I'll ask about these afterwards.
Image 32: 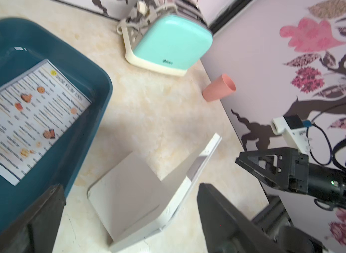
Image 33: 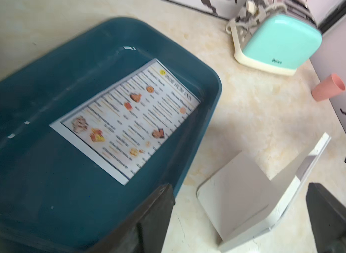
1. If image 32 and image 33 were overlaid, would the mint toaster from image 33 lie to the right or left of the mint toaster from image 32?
Right
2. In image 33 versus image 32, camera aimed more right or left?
Left
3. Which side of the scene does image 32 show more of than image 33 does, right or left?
Right
